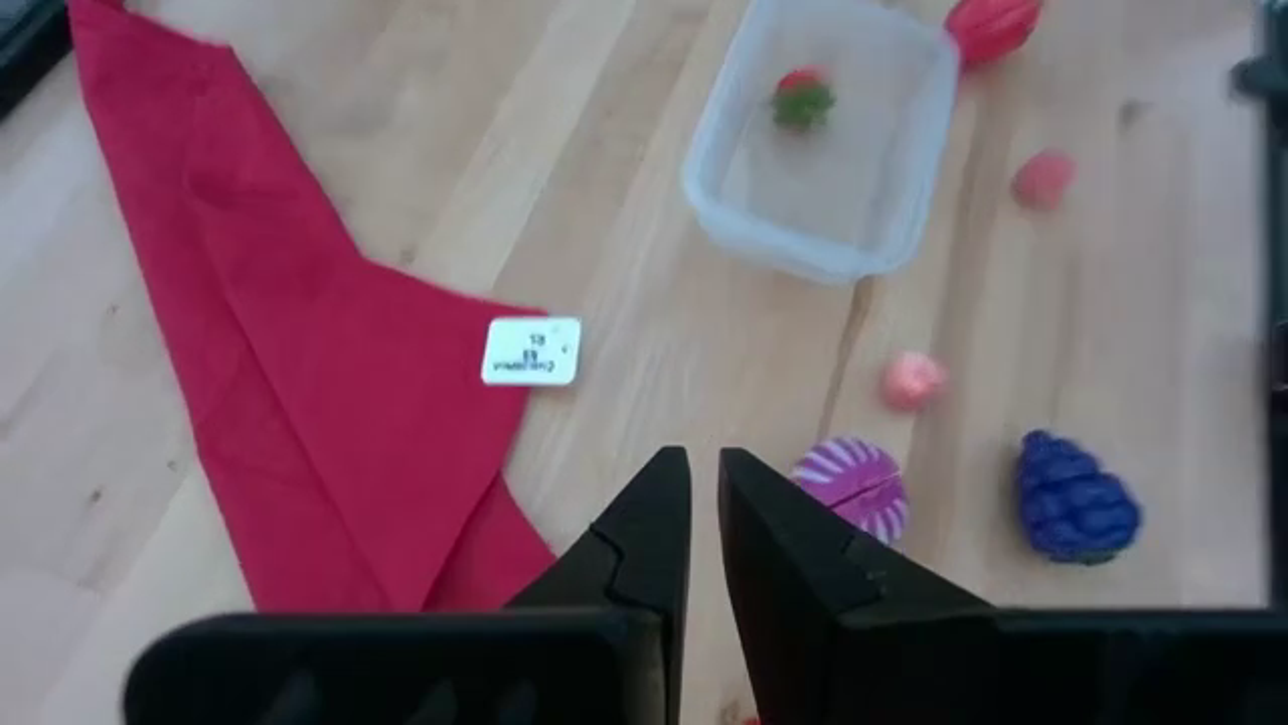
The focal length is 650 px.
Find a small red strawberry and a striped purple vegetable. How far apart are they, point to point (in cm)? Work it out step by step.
Small red strawberry: at (801, 93), depth ~ 38.3 cm
Striped purple vegetable: at (848, 472), depth ~ 28.4 cm
Offset in the image plane ~ 20.7 cm
Depth offset = 38.3 - 28.4 = 9.9 cm
Distance = sqrt(offset in the image plane**2 + depth offset**2) = sqrt(20.7**2 + 9.9**2) = 22.9 cm
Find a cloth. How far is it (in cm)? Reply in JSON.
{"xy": [355, 429], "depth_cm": 30.9}
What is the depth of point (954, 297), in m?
0.366
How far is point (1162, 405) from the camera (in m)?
0.352
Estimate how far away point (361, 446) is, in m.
0.306
